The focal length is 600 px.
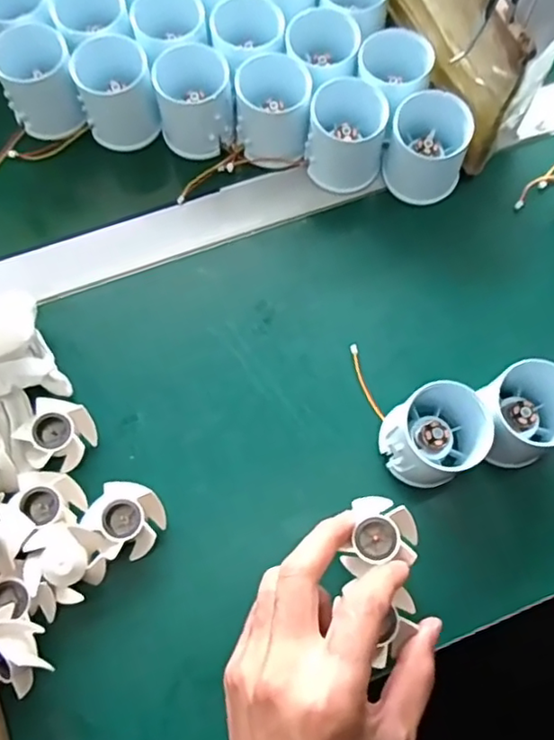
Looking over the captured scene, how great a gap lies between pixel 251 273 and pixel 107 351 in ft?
0.36

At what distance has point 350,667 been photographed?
9.86 inches

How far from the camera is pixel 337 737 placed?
0.791ft

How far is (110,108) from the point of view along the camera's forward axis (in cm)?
45.2

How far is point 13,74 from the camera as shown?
445mm

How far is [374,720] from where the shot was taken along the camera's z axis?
0.27m

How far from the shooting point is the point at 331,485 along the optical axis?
1.220 feet

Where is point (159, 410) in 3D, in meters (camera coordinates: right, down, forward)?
(-0.075, 0.027, 0.388)

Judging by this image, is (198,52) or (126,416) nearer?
(126,416)

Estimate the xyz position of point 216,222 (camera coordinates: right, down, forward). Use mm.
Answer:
(-45, -109, 460)

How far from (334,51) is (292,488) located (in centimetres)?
31.7

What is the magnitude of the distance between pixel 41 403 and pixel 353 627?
228 millimetres

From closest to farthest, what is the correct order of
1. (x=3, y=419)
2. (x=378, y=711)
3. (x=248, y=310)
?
(x=378, y=711)
(x=3, y=419)
(x=248, y=310)

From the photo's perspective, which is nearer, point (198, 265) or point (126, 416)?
point (126, 416)

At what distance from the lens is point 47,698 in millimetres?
322

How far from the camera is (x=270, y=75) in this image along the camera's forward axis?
0.45 metres

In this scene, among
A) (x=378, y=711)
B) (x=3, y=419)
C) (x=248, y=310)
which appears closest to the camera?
(x=378, y=711)

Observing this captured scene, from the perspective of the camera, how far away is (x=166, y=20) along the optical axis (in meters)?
0.47

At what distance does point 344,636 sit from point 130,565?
14.7 cm

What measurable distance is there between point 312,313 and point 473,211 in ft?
0.49

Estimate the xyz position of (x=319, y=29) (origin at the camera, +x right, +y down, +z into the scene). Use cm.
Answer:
(3.1, -24.3, 45.0)

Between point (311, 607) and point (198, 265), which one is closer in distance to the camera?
point (311, 607)

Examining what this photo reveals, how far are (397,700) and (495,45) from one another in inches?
14.87
